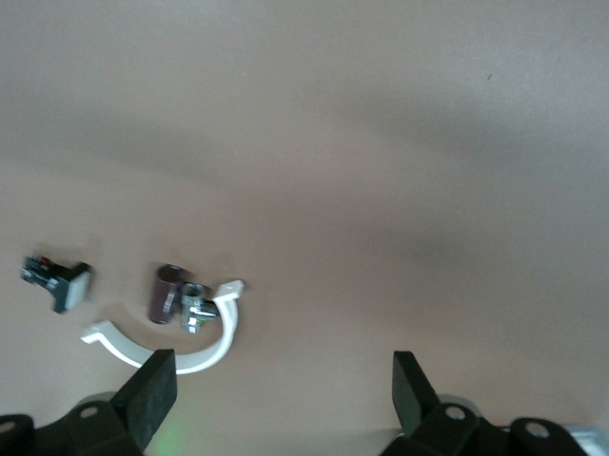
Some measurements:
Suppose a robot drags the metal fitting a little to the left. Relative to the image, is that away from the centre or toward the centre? away from the centre
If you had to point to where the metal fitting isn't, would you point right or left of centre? right
